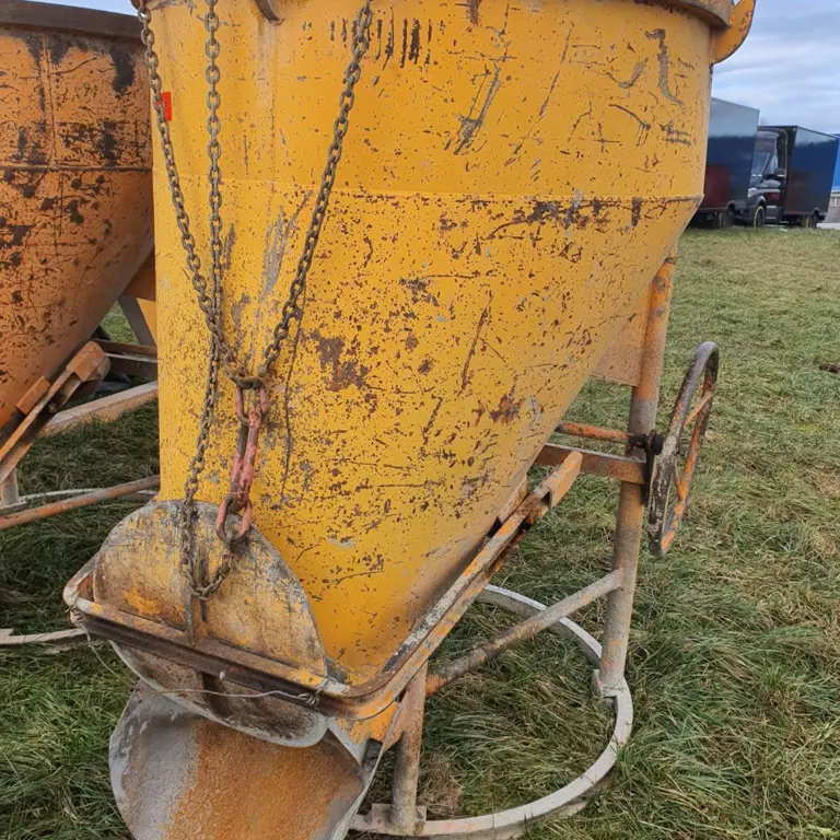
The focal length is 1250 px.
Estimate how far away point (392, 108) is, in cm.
164.5
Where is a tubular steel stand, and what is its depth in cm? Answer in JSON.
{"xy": [634, 492], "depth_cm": 238.1}
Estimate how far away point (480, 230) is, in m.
1.684
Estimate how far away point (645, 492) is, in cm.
236.3
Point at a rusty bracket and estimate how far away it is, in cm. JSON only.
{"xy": [296, 676], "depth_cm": 168.9}
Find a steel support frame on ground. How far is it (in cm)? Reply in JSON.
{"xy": [555, 619], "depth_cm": 230.8}
